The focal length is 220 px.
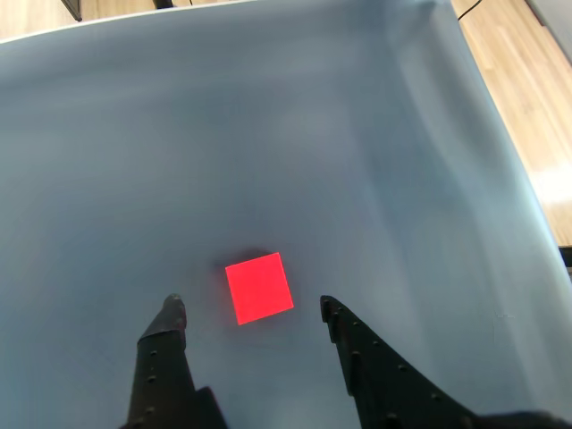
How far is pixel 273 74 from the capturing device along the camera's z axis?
0.21 metres

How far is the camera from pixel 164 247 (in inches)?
6.75

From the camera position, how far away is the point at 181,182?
183 mm

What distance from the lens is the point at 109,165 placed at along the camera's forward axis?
0.18 meters

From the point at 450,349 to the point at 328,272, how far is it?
0.363 ft

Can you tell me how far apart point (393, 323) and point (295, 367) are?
0.08m

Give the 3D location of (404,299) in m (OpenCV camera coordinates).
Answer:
(0.100, 0.068, 0.176)

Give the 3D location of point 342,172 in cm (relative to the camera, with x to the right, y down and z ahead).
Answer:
(5.6, -3.7, 19.5)

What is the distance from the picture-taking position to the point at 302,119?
0.20 metres

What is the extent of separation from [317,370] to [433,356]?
9.1 centimetres

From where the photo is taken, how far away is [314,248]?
179 millimetres

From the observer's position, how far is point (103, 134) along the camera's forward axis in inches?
7.33

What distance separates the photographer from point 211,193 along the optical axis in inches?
7.20

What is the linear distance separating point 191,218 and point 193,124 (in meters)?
0.08
